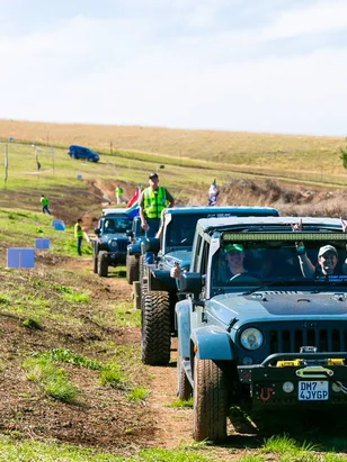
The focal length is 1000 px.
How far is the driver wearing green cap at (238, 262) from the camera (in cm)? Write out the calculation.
Endpoints: (236, 243), (243, 281)
Real size ~ 35.1 cm
Size in the image = sqrt((243 - 236)**2 + (281 - 243)**2) = 39 px
Depth = focal length * real size / size in the image = 1000 * 35.1 / 39 = 900.0 cm
